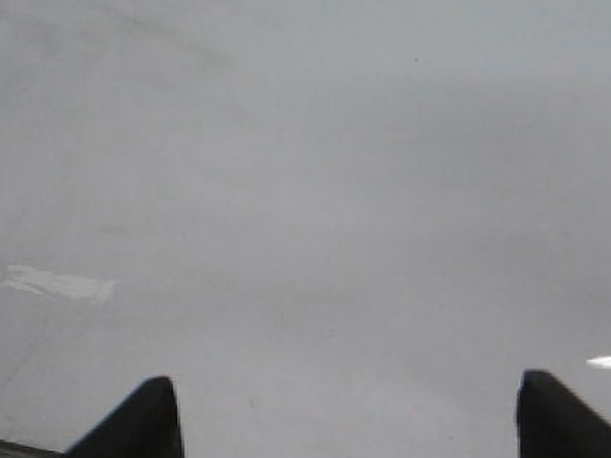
Is the gap between the fingertips and the whiteboard at 342,160 smaller than 70mm?
No.
